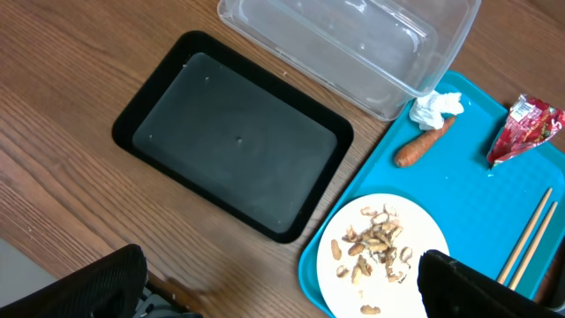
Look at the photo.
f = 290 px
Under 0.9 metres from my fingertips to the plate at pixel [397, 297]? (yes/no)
Yes.
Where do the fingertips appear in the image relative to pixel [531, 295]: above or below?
The fingertips appear above pixel [531, 295] in the image.
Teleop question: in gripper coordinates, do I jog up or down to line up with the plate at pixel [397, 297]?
In the gripper frame, pointing straight at the plate at pixel [397, 297] requires the gripper to move down.
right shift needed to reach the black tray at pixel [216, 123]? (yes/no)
No.
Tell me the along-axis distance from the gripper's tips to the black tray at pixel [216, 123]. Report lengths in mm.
Estimated 310 millimetres.
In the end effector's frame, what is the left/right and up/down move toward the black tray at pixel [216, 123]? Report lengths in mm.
It's 92 millimetres to the left and 58 millimetres down in the gripper's frame.
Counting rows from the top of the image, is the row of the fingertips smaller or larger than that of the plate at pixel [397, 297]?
The row number is smaller for the fingertips.
